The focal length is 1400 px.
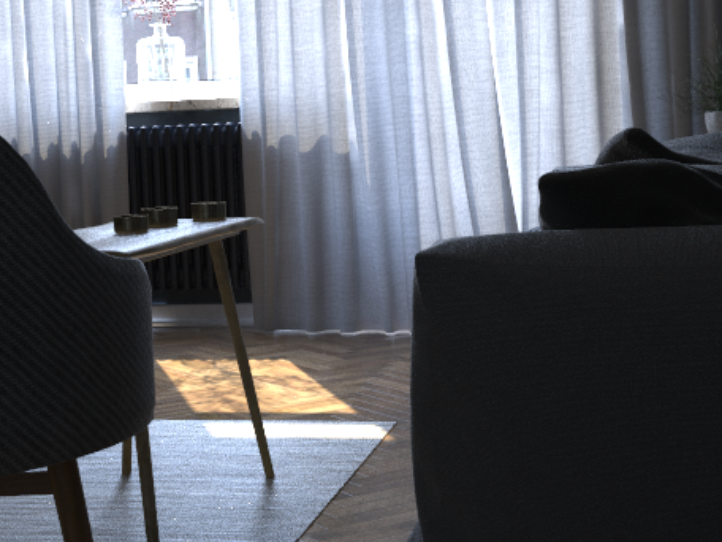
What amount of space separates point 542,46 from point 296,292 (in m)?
1.21

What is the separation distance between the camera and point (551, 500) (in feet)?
5.02

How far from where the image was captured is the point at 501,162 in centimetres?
472

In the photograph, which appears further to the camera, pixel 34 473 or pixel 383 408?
pixel 383 408

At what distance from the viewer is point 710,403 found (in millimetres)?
1469

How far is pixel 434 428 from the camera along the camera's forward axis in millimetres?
1597

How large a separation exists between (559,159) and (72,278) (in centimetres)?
328

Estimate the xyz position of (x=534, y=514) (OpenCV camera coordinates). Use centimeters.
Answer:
(19, 26, 154)

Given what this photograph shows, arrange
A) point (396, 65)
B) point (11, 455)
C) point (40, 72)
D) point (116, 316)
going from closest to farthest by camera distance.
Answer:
point (11, 455) < point (116, 316) < point (396, 65) < point (40, 72)

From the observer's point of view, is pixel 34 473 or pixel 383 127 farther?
pixel 383 127

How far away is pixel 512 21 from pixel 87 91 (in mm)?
1543

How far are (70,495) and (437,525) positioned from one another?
46 cm

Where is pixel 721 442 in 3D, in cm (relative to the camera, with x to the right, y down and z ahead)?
(37, 18, 147)

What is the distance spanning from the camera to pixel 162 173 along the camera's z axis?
508 cm

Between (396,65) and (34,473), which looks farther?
(396,65)

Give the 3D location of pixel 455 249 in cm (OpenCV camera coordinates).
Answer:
(10, -2, 156)

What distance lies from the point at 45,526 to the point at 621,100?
8.70ft

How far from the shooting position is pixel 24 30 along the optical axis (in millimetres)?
5060

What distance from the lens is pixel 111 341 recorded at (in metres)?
1.69

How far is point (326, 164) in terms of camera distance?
16.0ft

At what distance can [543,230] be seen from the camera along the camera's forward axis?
1.73m

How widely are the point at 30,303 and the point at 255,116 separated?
3.38 m

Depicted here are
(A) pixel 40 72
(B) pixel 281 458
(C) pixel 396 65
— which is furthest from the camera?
(A) pixel 40 72
